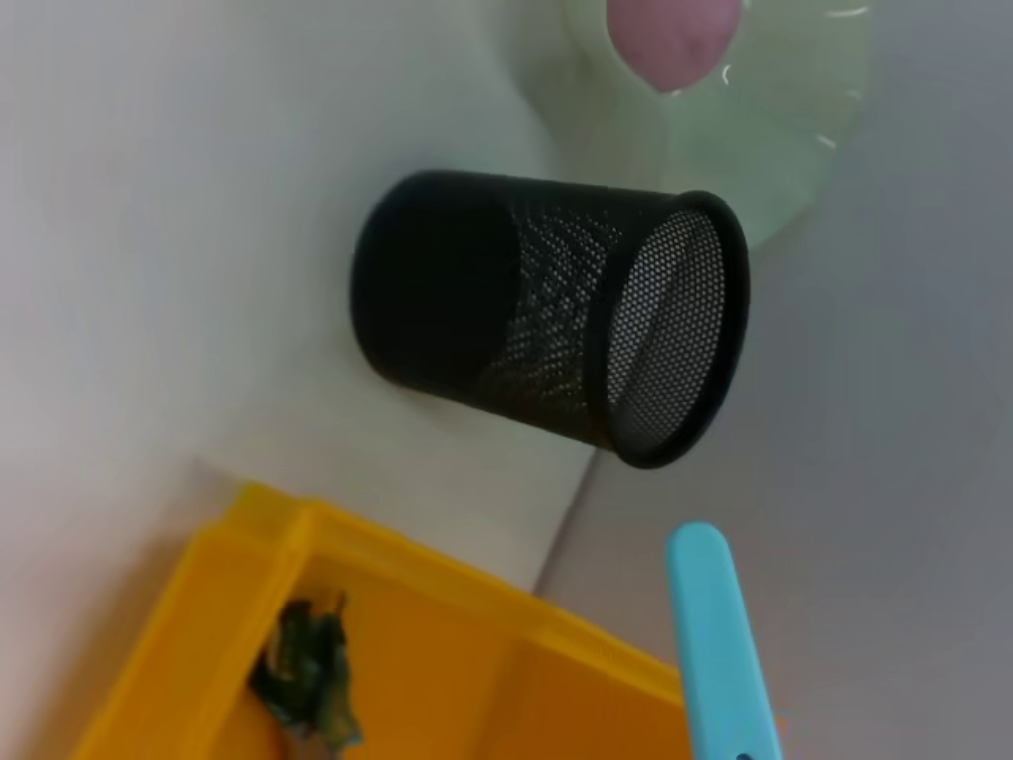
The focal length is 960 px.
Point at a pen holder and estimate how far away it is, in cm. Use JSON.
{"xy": [554, 317], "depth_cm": 26.7}
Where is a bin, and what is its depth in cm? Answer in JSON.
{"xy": [398, 635], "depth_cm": 36.9}
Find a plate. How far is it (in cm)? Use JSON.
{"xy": [792, 111], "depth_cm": 44.3}
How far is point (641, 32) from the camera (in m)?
0.35
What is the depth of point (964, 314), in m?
0.39
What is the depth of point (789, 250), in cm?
44.2
